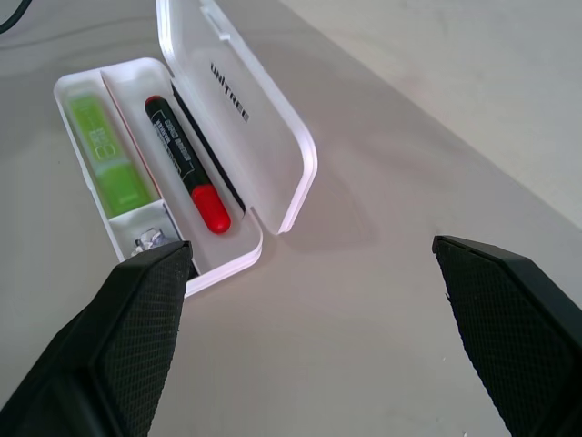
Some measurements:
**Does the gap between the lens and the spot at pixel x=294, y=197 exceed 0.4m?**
no

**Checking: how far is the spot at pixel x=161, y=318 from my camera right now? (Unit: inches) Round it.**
3in

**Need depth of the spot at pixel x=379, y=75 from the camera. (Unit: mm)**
366mm

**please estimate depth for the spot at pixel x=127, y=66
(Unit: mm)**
292mm

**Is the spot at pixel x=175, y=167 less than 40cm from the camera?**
yes

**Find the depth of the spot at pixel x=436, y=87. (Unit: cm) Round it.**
37cm

